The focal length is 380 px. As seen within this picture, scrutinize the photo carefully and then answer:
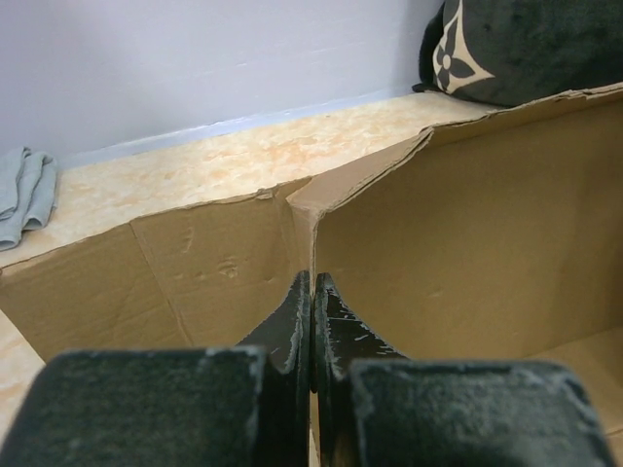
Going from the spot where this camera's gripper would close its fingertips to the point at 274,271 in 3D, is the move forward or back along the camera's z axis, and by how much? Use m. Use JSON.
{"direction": "forward", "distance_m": 0.049}

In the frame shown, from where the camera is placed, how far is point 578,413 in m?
0.031

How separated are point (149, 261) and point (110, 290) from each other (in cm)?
2.0

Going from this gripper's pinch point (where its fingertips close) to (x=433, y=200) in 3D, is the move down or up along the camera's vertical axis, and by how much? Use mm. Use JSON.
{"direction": "up", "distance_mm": 39}

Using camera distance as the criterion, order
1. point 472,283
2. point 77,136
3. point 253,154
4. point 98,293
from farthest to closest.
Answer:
1. point 77,136
2. point 253,154
3. point 472,283
4. point 98,293

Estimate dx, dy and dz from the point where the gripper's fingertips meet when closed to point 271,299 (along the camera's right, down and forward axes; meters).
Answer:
(-0.025, 0.016, 0.055)

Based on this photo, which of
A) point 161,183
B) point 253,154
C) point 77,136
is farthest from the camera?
point 77,136

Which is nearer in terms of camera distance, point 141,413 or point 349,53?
point 141,413

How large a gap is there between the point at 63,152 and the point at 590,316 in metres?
0.709

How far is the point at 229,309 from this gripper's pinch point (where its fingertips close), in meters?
0.075

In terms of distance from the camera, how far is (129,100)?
0.573 m

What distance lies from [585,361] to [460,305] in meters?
0.104

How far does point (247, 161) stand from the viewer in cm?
53.5

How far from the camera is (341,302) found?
11.2cm

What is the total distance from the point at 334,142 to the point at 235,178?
15.2cm

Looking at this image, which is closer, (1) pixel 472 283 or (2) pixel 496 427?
(2) pixel 496 427

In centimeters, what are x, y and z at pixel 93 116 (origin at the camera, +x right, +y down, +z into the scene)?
(-33.9, -18.0, 57.3)

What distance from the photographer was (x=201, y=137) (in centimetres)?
60.4

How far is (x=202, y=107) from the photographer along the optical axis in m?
0.607

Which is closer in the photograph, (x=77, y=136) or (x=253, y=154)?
(x=253, y=154)

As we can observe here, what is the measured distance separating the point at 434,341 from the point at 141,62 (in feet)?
1.774

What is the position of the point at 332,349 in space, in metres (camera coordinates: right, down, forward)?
(0.003, 0.024, 0.077)

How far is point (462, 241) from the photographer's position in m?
0.245

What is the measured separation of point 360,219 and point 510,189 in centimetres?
10.8

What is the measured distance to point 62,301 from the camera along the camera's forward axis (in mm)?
151

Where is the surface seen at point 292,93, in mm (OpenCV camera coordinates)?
(-40, -232, 629)

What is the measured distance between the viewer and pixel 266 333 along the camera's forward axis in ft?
0.292
